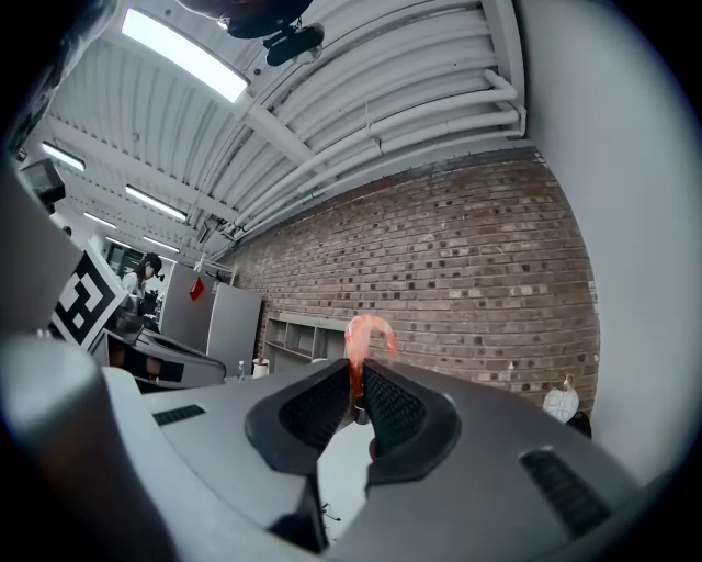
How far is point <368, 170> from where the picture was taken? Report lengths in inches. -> 48.1
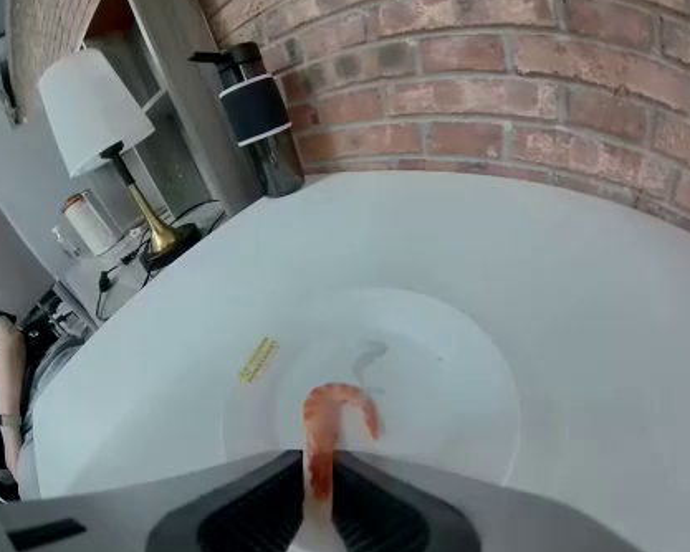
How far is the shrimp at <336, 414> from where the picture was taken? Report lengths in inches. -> 4.6
